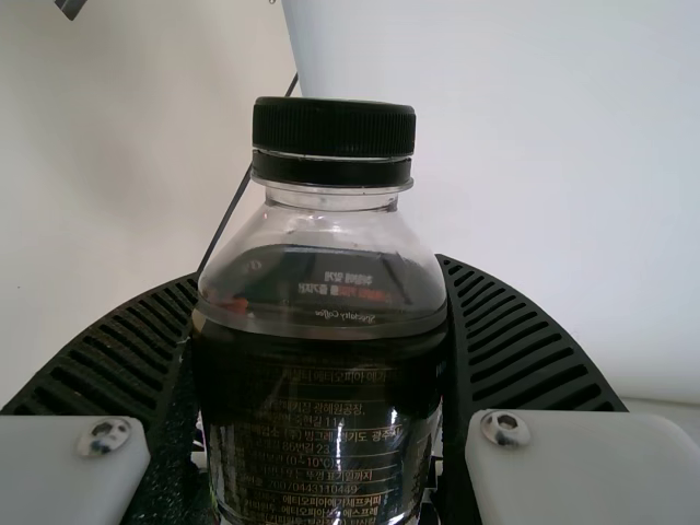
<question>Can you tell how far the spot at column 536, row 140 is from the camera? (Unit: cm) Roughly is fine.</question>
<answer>65 cm.</answer>
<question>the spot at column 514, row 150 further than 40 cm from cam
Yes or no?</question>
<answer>Yes.</answer>
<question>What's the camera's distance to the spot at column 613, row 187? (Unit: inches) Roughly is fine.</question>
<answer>26 in.</answer>
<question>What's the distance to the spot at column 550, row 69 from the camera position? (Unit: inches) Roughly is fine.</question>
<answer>22 in.</answer>
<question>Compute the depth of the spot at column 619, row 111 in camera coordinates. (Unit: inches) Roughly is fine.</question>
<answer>22 in.</answer>
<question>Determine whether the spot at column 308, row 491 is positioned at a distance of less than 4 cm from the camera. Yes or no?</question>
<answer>No.</answer>
